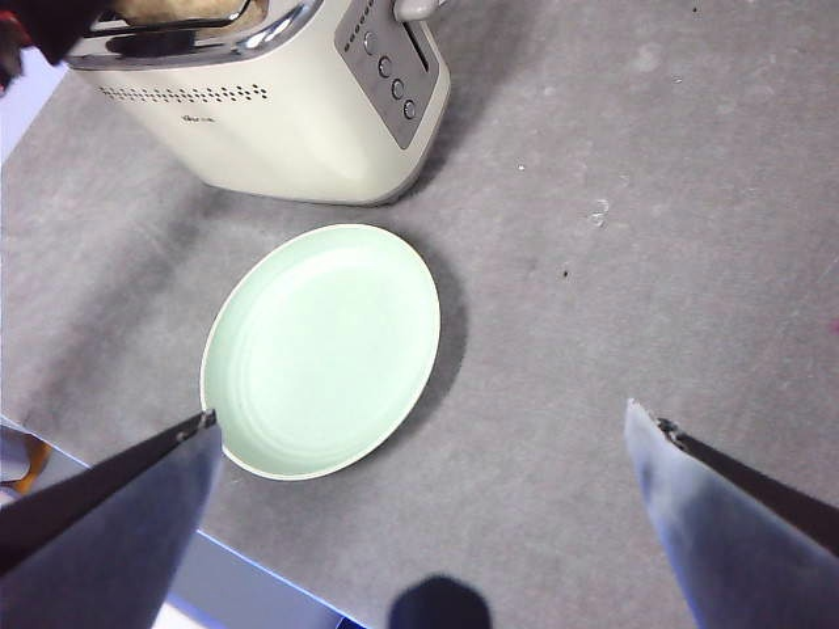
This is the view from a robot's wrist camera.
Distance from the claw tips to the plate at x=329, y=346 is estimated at 0.325 m.
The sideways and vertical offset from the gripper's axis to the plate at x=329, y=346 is 0.076 m left and 0.114 m down.
